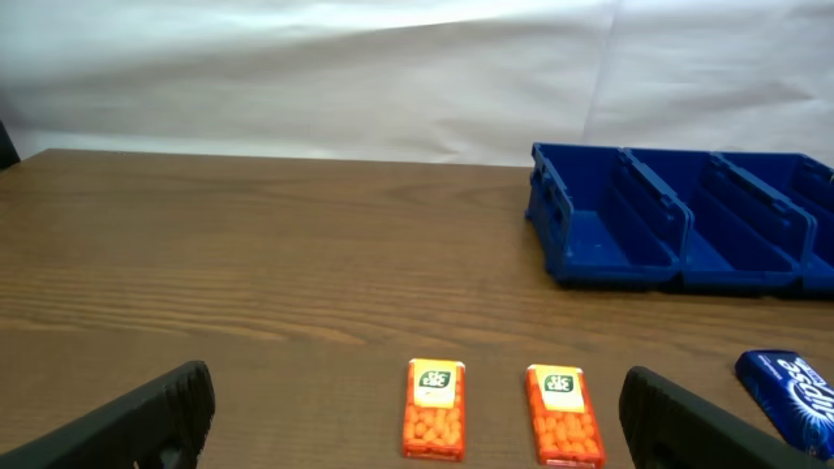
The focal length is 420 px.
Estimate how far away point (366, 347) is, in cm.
31.6
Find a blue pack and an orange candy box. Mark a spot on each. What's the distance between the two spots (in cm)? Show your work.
Blue pack: pixel (791, 392), depth ≈ 26.1 cm
Orange candy box: pixel (435, 414), depth ≈ 25.8 cm
Offset across the image ≈ 22.2 cm
Depth offset = 26.1 − 25.8 = 0.3 cm
Total distance = √(offset across the image² + depth offset²) = √(22.2² + 0.3²) = 22.2 cm
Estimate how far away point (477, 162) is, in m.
0.593
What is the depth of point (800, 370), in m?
0.277
